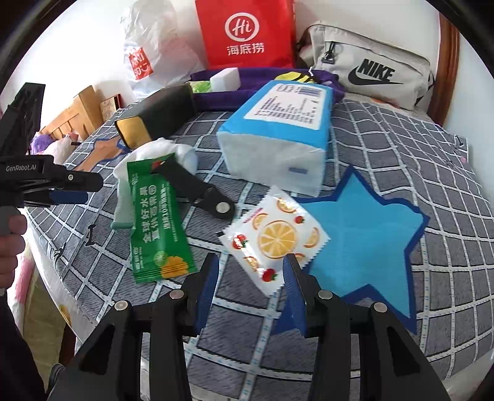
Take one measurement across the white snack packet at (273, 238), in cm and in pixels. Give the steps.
True size ≈ 6.6 cm
Endpoints: (242, 267), (306, 210)
Size in the image = √((306 - 242)² + (267 - 210)²) = 86 px
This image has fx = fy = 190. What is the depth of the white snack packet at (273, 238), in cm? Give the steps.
Depth = focal length × true size / size in the image = 190 × 6.6 / 86 = 14.6 cm
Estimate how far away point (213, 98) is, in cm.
27.3
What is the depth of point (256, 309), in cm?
11.2
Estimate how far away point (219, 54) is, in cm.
37.1
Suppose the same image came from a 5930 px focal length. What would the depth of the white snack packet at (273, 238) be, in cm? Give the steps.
Depth = focal length × true size / size in the image = 5930 × 6.6 / 86 = 455.1 cm
